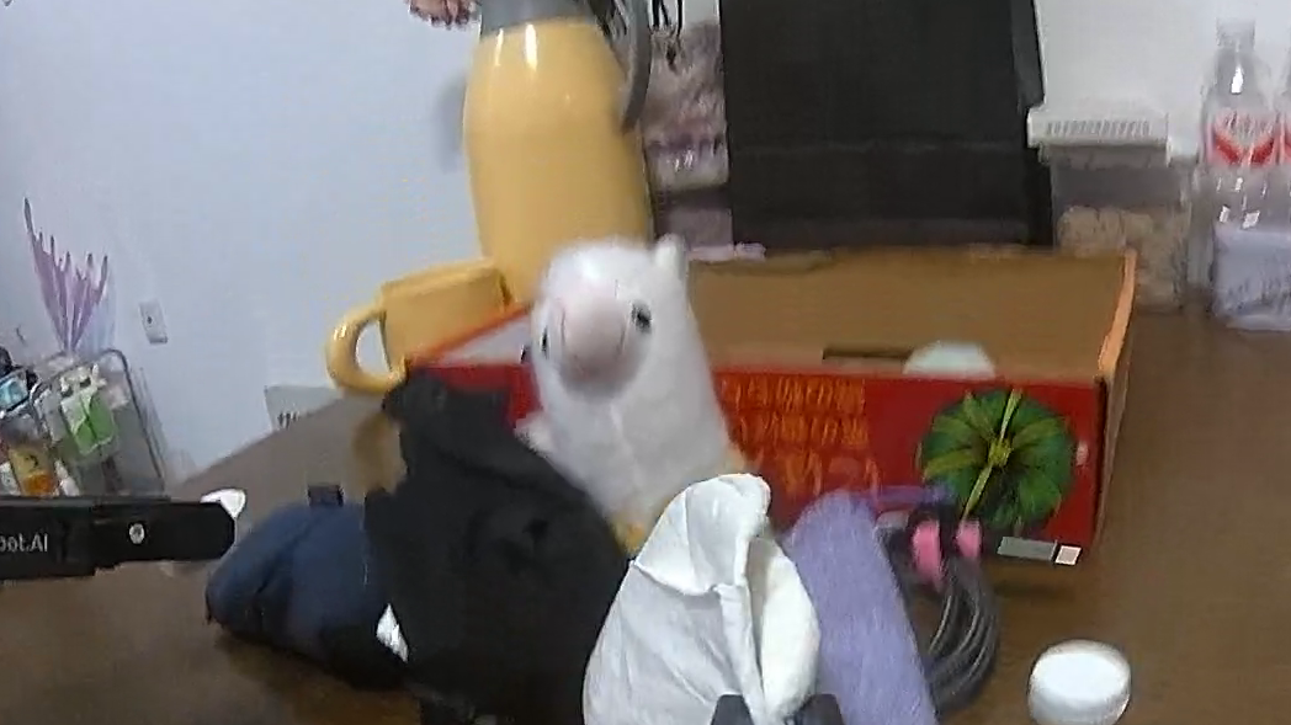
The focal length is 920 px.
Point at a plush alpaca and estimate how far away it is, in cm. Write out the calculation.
Location: (628, 422)
Edges: (540, 415), (709, 369)
Size in the image = sqrt((709 - 540)^2 + (415 - 369)^2) = 175 px
Physical size: about 4.9 cm
Depth = focal length * physical size / size in the image = 920 * 4.9 / 175 = 25.8 cm
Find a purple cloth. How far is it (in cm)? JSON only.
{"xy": [867, 667], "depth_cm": 25.3}
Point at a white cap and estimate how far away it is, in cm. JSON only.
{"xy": [1079, 683], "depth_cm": 25.2}
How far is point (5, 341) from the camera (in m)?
1.908
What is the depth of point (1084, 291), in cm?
49.9
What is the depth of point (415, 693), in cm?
28.6
